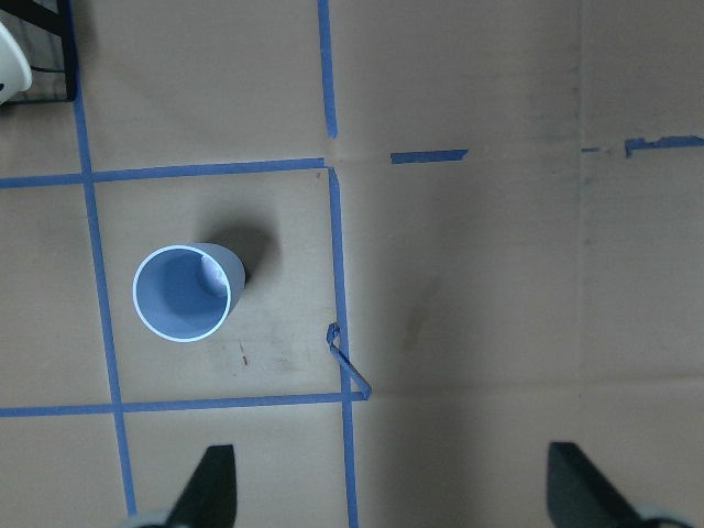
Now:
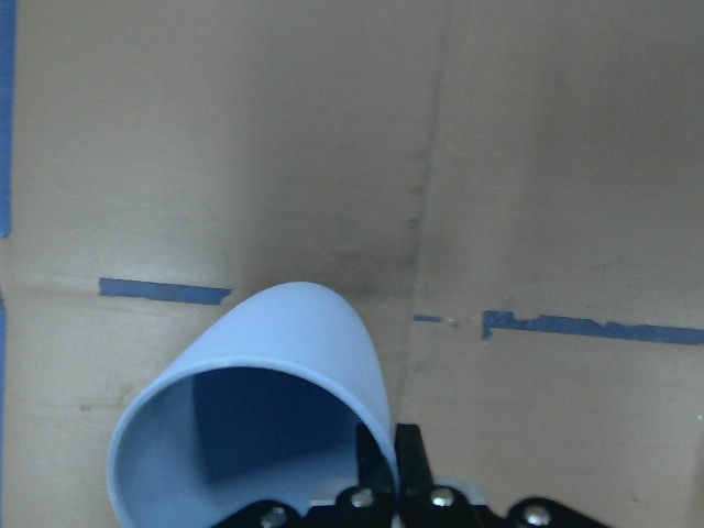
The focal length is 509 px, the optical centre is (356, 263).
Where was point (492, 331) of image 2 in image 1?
[632, 152]
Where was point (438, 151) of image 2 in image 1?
[585, 43]
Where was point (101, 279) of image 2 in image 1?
[392, 154]
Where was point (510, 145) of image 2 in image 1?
[630, 32]
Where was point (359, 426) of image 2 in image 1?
on the gripper
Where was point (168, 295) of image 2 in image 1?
[430, 158]
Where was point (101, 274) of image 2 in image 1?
[390, 150]
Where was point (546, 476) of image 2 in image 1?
[677, 243]
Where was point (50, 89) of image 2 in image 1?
[352, 45]
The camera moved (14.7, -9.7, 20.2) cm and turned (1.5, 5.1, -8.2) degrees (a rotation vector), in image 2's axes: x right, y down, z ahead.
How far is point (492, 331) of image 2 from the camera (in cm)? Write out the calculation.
Match in image 1: (632, 152)
Lens distortion: small
Without the rotation = (632, 152) rotated by (-1.5, -5.1, 8.2) degrees = (586, 206)
Disparity in y = 206 - 331 = -125 px
Pixels from centre = 206 - 263 = -57 px
Depth = (focal length * move down - pixels from centre * move ahead) / disparity = (509 * (-9.7) - (-57) * 20.2) / (-125) = (-4937.3 - (-1151.4)) / (-125) = -3785.9 / (-125) = 30.3 cm
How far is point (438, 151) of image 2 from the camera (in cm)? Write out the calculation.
Match in image 1: (585, 43)
Lens distortion: small
Without the rotation = (585, 43) rotated by (-1.5, -5.1, 8.2) degrees = (557, 96)
Disparity in x = 557 - 438 = 119 px
Pixels from centre = 557 - 356 = 201 px
Depth = (focal length * move right - pixels from centre * move ahead) / disparity = (509 * 14.7 - 201 * 20.2) / 119 = (7482.3 - 4060.2) / 119 = 3422.1 / 119 = 28.8 cm
